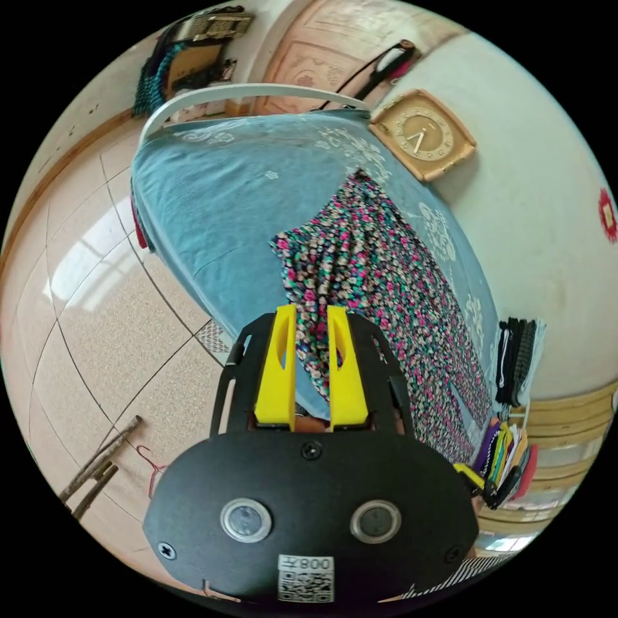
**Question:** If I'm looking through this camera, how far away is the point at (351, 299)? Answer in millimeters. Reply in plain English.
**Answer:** In this image, the depth of the point at (351, 299) is roughly 292 millimeters.

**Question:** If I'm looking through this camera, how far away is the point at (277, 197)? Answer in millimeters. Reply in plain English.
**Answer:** In this image, the depth of the point at (277, 197) is roughly 274 millimeters.

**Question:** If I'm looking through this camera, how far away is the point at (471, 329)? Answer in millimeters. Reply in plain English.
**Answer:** In this image, the depth of the point at (471, 329) is roughly 543 millimeters.

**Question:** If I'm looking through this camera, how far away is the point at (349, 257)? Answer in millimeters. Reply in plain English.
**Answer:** In this image, the depth of the point at (349, 257) is roughly 303 millimeters.

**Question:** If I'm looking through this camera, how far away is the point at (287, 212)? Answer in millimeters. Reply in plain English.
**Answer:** In this image, the depth of the point at (287, 212) is roughly 277 millimeters.

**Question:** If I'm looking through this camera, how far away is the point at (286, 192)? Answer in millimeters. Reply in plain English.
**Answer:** In this image, the depth of the point at (286, 192) is roughly 284 millimeters.

